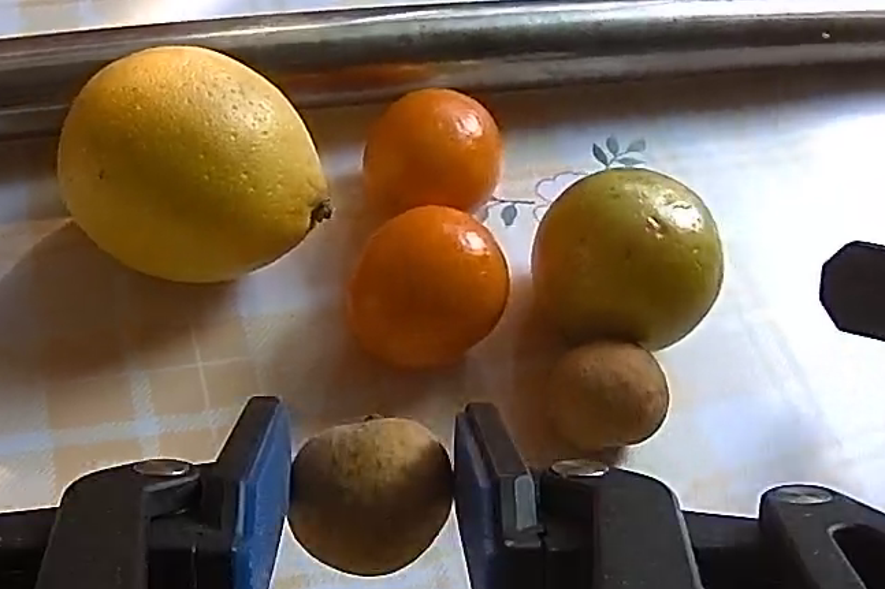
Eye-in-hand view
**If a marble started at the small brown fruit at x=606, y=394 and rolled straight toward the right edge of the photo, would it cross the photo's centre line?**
no

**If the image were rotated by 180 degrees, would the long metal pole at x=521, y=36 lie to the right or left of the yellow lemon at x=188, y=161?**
left

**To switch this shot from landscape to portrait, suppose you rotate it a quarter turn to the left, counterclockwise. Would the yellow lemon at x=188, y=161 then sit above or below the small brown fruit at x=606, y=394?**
below

